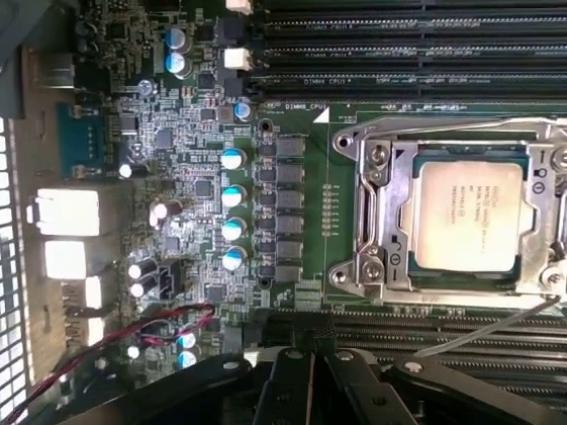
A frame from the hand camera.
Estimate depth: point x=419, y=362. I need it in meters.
Roughly 0.114 m
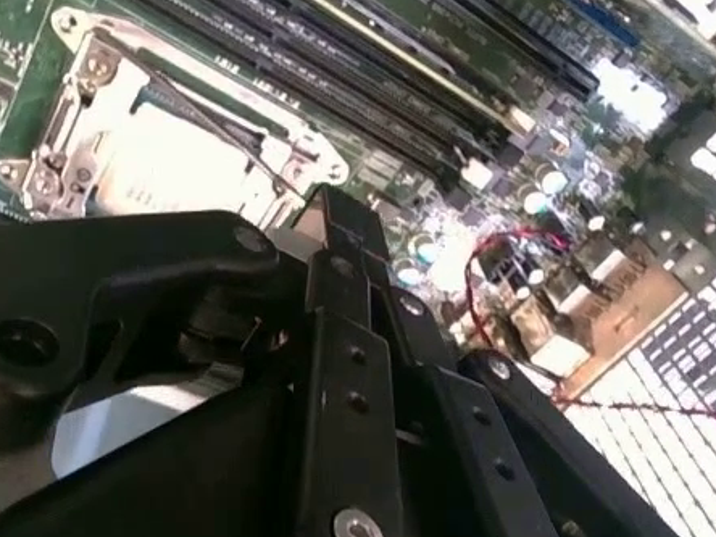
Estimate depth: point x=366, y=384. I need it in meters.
Roughly 0.086 m
